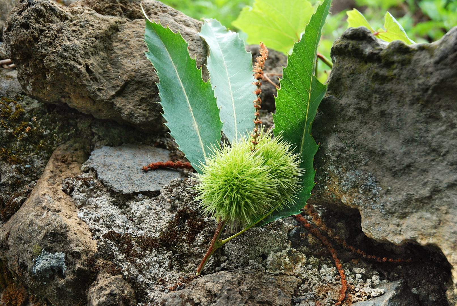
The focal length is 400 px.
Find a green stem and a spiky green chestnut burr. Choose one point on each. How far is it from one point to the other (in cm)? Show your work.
Green stem: at (220, 241), depth ≈ 29.5 cm
Spiky green chestnut burr: at (249, 180), depth ≈ 26.8 cm
Gap in the image plane ≈ 5.1 cm
Depth gap = 29.5 − 26.8 = 2.7 cm
Straight-line distance = √(gap in the image plane² + depth gap²) = √(5.1² + 2.7²) = 5.8 cm
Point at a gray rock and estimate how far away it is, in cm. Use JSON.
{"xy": [131, 167], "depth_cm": 35.4}
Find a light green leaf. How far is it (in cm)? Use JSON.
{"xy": [183, 94], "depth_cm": 32.8}
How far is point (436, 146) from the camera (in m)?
0.263
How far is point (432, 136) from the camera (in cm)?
26.4
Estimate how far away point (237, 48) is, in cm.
36.5
